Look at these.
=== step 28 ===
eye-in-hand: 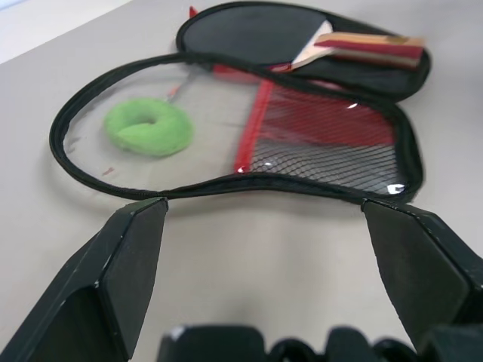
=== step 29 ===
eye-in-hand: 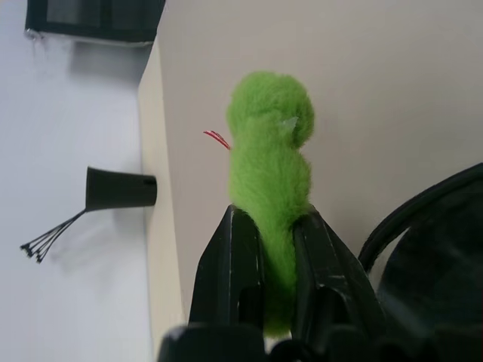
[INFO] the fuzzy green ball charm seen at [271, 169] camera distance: 3.1 in
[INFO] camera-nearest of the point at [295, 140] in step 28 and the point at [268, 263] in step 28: the point at [268, 263] in step 28
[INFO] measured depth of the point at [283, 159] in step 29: 3.1 in
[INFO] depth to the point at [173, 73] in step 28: 11.5 in
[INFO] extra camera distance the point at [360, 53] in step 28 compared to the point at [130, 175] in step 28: 3.0 in
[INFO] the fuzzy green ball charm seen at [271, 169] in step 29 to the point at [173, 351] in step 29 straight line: 1.9 in
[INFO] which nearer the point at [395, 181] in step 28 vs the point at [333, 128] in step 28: the point at [395, 181] in step 28
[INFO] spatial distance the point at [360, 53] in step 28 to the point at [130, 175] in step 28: 9.4 in
